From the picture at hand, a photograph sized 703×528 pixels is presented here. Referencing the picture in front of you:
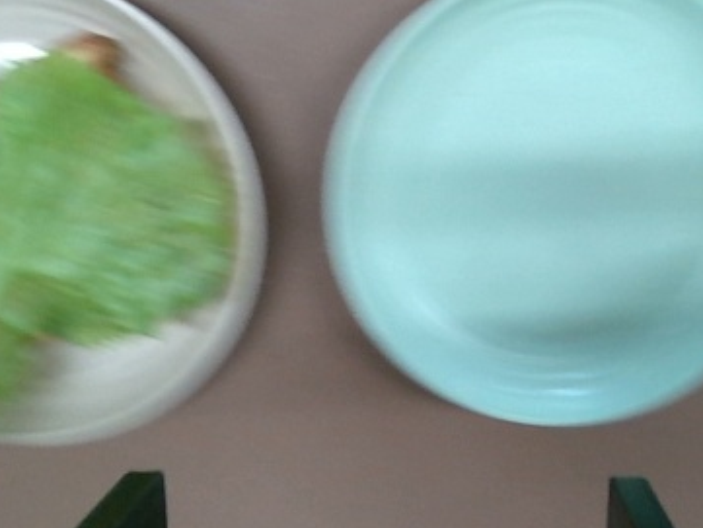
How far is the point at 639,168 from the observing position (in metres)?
0.32

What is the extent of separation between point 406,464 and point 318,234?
12.1 cm

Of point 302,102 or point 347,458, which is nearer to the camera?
point 302,102

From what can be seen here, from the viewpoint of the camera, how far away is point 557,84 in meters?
0.31

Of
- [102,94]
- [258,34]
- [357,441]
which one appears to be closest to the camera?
[102,94]

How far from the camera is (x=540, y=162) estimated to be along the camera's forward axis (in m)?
0.32

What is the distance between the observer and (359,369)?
0.36 meters

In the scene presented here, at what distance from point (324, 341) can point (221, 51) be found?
13.7 cm

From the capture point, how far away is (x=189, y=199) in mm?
312

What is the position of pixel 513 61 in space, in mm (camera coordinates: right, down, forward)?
(68, -86, 308)

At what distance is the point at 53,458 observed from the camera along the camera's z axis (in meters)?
0.38

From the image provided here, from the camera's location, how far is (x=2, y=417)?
34.9cm

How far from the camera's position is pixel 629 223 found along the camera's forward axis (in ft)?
1.07

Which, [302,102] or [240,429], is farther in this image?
[240,429]

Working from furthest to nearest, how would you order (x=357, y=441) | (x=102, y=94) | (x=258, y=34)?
(x=357, y=441) > (x=258, y=34) > (x=102, y=94)

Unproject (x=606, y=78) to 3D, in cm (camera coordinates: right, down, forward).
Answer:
(10.9, -7.9, 30.9)

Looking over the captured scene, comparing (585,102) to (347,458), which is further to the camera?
(347,458)

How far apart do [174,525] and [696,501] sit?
260 mm

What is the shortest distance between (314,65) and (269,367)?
140mm

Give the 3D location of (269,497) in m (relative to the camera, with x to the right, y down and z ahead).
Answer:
(-0.038, 0.113, 0.381)

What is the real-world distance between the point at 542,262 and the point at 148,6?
0.20 meters

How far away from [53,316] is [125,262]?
0.04 metres

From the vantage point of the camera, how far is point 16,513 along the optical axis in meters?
0.39
